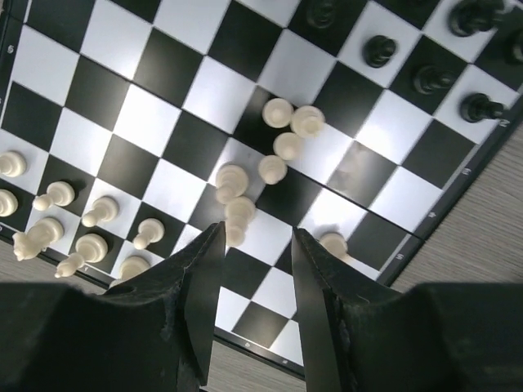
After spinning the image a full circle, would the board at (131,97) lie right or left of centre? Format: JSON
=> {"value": "left"}
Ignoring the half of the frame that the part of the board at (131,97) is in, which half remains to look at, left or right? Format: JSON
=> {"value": "right"}
